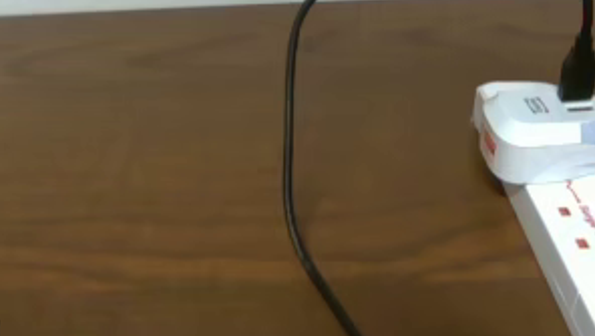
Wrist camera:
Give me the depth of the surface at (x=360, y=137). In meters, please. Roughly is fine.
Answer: 0.42 m
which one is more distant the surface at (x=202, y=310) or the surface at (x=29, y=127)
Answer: The surface at (x=29, y=127)
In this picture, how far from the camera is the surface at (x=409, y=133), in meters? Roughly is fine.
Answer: 0.42 m
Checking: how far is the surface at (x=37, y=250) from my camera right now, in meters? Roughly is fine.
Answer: 0.35 m
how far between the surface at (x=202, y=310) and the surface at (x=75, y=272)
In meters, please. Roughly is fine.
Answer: 0.07 m
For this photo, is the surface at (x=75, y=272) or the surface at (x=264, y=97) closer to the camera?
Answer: The surface at (x=75, y=272)
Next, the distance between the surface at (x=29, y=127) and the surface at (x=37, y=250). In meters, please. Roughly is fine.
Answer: 0.13 m
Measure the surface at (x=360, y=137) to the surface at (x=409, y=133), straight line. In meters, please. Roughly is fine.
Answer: 0.03 m
